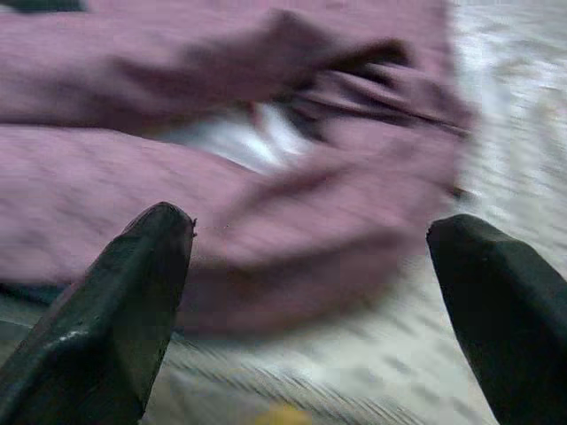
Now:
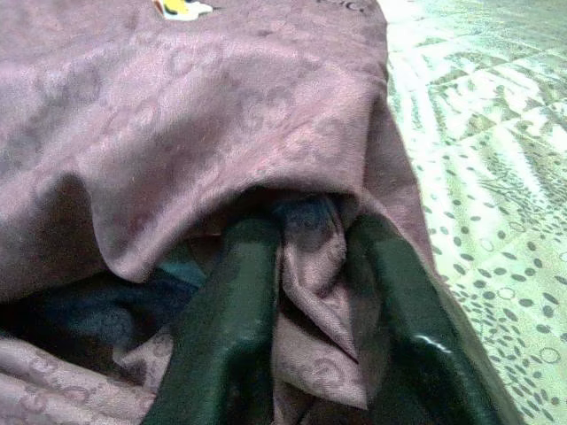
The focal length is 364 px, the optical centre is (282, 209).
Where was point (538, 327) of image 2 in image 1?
out of view
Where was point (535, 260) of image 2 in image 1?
out of view
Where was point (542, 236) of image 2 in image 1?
out of view
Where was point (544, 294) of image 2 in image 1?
out of view
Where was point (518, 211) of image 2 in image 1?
out of view
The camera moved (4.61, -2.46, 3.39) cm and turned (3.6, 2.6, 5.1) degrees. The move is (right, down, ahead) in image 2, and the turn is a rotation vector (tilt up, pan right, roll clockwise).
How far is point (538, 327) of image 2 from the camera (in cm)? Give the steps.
Match in image 1: out of view, so can't triangulate
Estimated depth ≈ 18.9 cm
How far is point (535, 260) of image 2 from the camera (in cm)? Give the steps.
Match in image 1: out of view, so can't triangulate
Estimated depth ≈ 22.3 cm
